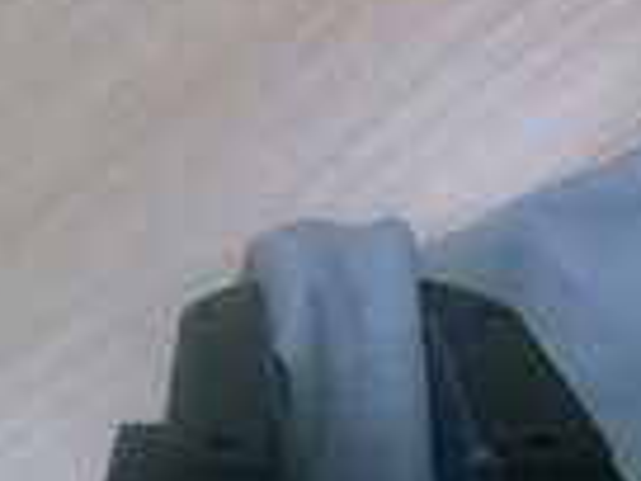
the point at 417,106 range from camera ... 32 cm
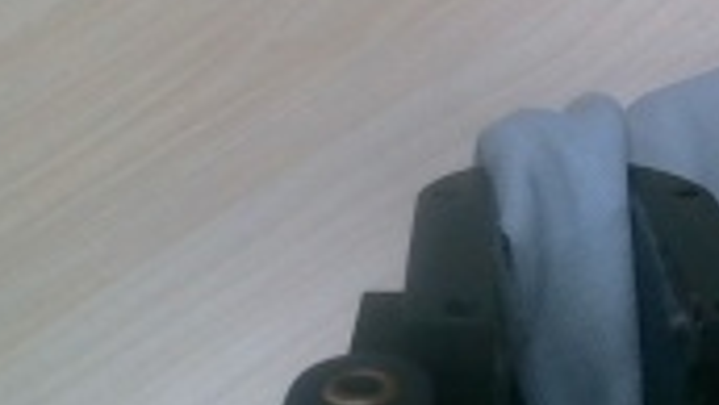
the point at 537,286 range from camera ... 10 cm
